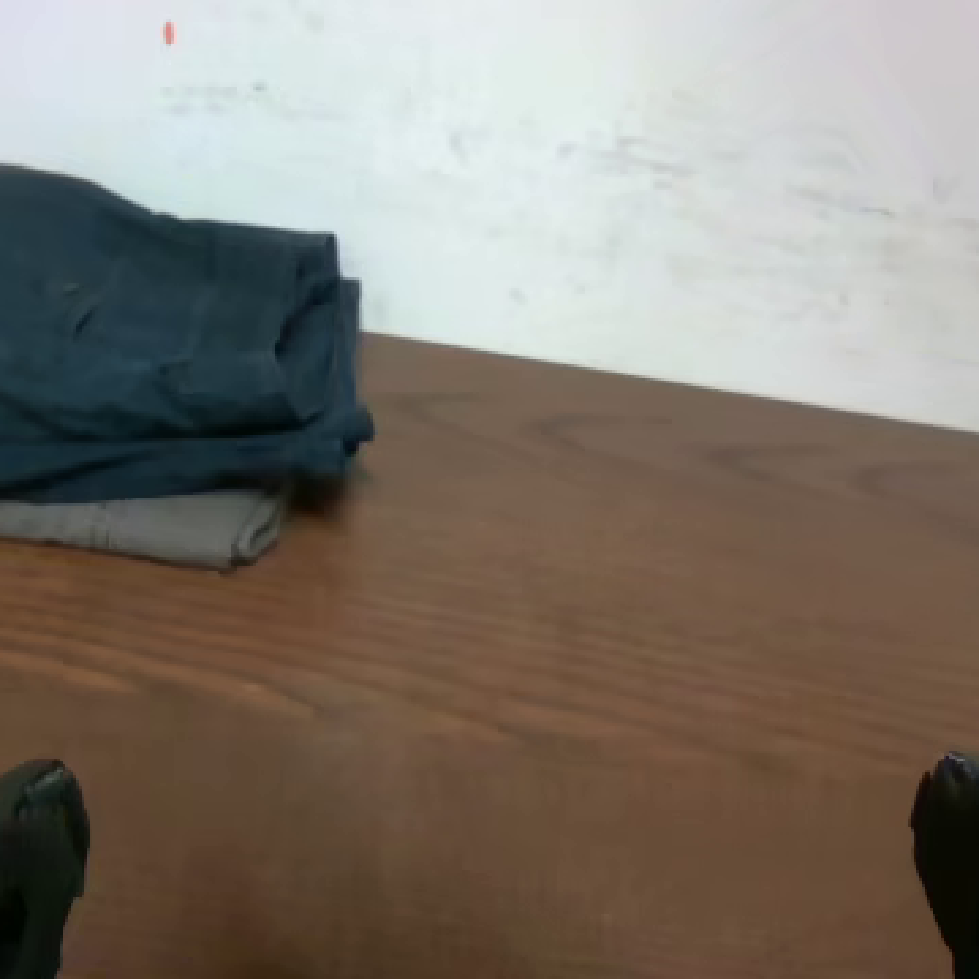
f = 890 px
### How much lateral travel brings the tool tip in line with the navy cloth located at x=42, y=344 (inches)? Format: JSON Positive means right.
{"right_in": -8.3}

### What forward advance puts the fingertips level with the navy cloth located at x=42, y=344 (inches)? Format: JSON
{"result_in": 12.5}

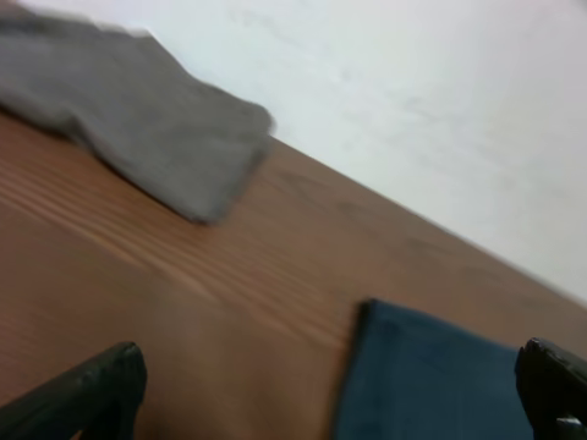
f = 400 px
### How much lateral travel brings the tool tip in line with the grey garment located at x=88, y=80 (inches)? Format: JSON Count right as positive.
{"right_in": -9.5}

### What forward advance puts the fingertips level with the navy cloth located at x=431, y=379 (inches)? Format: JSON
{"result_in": 7.1}

